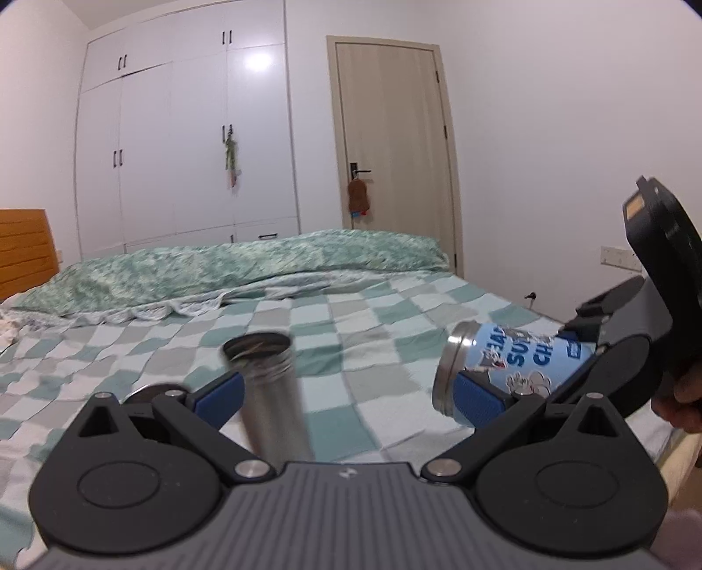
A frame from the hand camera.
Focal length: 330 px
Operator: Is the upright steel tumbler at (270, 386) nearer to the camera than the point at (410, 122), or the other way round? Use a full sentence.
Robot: Comparing how far the point at (410, 122) and the upright steel tumbler at (270, 386) are from the camera, the nearer is the upright steel tumbler at (270, 386).
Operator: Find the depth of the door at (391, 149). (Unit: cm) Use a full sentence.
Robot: From the viewpoint of this photo, the door at (391, 149) is 215.4 cm away.
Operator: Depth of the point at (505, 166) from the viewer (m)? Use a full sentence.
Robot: The point at (505, 166) has a depth from the camera of 1.793 m.
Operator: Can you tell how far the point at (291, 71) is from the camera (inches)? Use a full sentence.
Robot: The z-distance from the camera to the point at (291, 71) is 74.4 in.
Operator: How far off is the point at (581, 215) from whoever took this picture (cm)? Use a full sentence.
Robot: In camera coordinates, the point at (581, 215) has a depth of 129.1 cm.
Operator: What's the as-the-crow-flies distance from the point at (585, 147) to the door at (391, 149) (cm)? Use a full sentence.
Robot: The distance separating the point at (585, 147) and the door at (391, 149) is roughly 134.5 cm.
